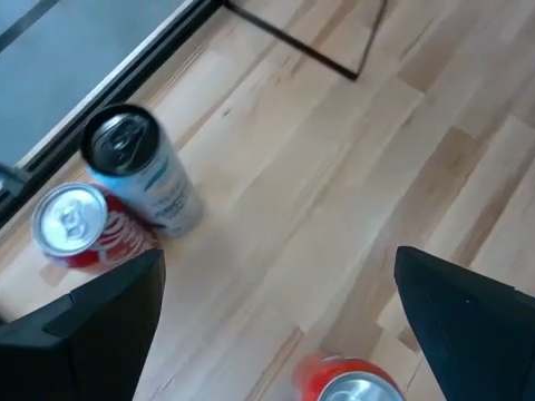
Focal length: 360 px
Horizontal direction the canned beverage at x=128, y=154 must be moved in the image to align with the gripper: right.
For the canned beverage at x=128, y=154 to get to the can at x=333, y=378, it must be dragged across the image to the right.
best vertical move in the frame to get away from the can at x=333, y=378: up
In image terms, the vertical direction the can at x=333, y=378 must move to reach the canned beverage at x=128, y=154 is up.
